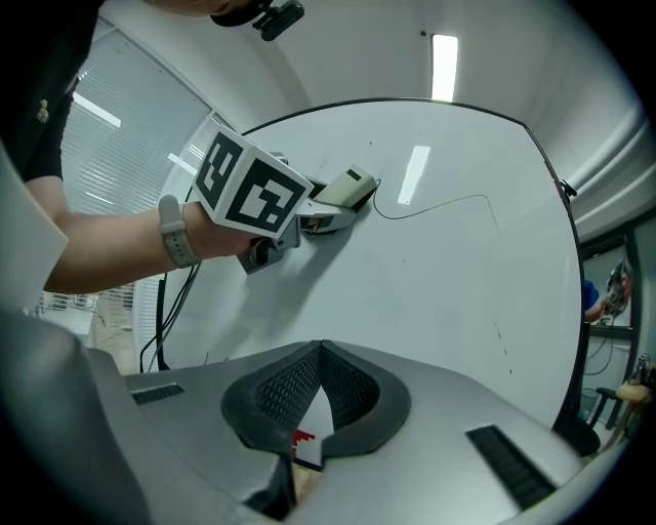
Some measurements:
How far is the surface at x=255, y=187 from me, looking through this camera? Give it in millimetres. 103 millimeters
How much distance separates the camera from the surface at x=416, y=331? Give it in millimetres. 193 millimeters
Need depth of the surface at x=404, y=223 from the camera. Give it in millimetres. 224 millimeters
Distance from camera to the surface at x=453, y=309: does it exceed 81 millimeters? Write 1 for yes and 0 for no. 1
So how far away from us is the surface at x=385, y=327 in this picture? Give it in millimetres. 206 millimeters
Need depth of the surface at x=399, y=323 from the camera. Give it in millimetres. 202 millimeters
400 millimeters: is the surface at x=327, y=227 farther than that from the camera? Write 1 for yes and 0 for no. 0
